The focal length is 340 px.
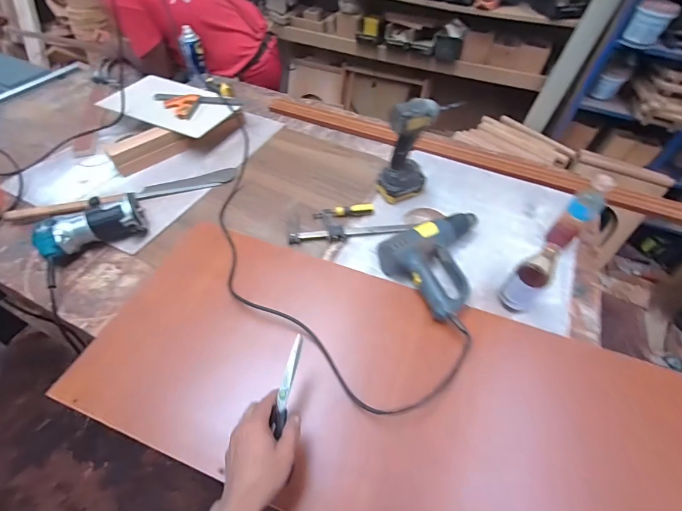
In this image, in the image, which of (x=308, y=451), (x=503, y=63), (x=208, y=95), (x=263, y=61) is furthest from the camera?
(x=503, y=63)

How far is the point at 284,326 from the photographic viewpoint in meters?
0.623

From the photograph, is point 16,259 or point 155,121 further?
point 155,121

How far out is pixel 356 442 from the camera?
1.736 ft

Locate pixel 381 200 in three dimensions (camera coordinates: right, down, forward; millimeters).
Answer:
(104, -143, 885)

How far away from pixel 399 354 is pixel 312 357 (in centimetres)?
16.1

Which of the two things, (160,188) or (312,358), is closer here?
(312,358)

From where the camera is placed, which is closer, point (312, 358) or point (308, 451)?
point (308, 451)

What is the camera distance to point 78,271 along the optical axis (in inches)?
28.55

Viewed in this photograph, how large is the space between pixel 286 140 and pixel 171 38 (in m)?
0.549

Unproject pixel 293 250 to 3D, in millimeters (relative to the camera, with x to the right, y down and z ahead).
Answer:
(-103, -10, 746)

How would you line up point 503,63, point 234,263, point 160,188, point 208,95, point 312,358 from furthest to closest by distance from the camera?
point 503,63, point 208,95, point 160,188, point 234,263, point 312,358

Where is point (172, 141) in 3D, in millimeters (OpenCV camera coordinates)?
(-469, -317, 950)

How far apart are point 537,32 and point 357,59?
0.938m

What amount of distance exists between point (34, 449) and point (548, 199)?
71.11 inches

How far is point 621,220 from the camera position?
5.633 ft

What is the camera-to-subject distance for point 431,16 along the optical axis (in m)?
1.708

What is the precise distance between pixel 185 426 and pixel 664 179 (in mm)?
2057

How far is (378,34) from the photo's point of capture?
184.1 centimetres

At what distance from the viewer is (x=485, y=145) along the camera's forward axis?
1589mm

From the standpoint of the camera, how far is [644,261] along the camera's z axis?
1819mm

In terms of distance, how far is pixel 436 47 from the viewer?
178.4 centimetres

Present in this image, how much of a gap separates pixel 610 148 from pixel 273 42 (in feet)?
5.346
